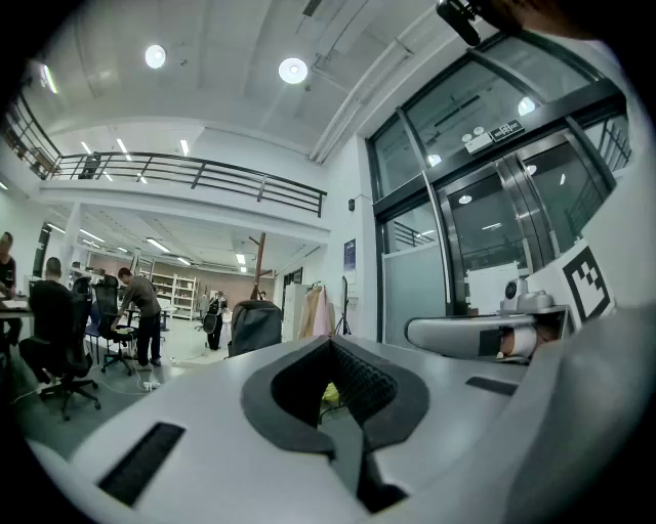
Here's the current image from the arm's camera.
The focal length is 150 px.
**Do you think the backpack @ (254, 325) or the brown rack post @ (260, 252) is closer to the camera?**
The backpack

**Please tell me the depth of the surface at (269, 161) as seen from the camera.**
~3.2 m

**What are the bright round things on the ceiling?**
Ceiling lights

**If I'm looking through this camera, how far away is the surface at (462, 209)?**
~1.3 m

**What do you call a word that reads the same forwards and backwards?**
A word that reads the same in both directions is called a palindrome.

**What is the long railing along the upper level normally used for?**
It keeps people from falling off the edge of the upper floor.

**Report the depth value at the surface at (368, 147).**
~2.7 m

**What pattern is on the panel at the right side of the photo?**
It has a black and white pattern of blocky squares, like a printed marker.

